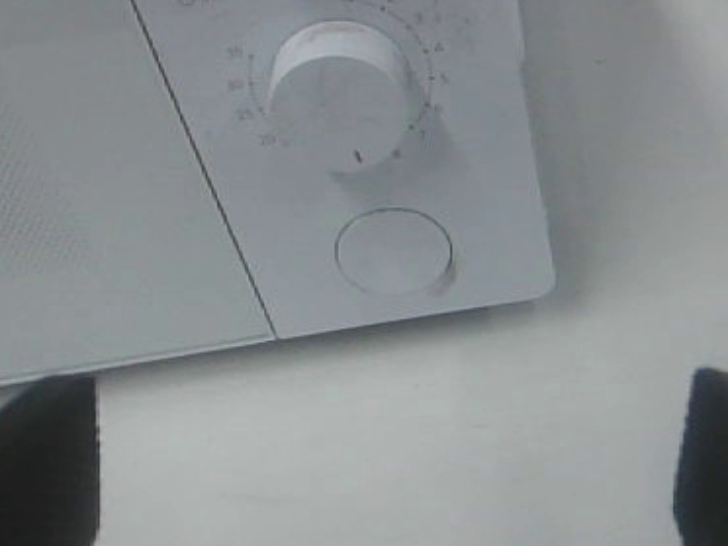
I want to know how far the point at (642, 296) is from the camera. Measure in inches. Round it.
13

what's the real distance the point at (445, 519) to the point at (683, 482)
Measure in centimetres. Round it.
16

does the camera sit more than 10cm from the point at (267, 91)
Yes

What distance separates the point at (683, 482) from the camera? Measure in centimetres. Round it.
12

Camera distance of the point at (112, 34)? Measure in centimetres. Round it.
25

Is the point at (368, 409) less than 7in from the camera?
No

